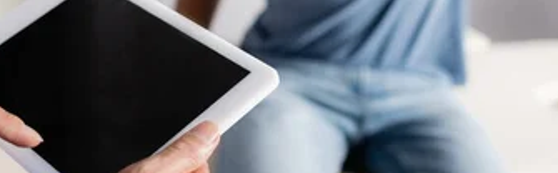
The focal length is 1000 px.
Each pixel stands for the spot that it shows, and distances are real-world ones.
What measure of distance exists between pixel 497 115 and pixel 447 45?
0.54 feet

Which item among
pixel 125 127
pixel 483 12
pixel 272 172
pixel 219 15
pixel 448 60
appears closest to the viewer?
pixel 125 127

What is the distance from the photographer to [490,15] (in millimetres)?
1876

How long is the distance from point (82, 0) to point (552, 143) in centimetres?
62

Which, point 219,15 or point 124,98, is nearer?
point 124,98

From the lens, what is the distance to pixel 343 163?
3.60 ft

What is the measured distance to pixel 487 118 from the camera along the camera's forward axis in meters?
1.24

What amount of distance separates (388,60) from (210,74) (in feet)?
1.19

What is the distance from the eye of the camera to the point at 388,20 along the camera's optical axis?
1.06m

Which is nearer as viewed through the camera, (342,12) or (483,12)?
(342,12)

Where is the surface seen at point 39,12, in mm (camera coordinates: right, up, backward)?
(-198, 61, -816)

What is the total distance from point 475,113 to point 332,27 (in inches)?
11.3

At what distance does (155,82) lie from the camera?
0.78 metres

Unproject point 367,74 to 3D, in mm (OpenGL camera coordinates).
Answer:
(92, 13, -1042)

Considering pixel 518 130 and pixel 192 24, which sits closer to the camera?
pixel 192 24

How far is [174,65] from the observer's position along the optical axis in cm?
77

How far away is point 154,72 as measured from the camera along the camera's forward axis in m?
0.78

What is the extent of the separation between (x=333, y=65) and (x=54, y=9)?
340 millimetres

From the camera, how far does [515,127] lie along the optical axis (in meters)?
1.22

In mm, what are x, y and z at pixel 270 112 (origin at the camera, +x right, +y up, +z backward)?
(-8, -26, -986)

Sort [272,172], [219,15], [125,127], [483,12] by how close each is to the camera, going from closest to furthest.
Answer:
1. [125,127]
2. [272,172]
3. [219,15]
4. [483,12]

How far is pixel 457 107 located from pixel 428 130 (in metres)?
0.07

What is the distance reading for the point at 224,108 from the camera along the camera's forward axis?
696mm
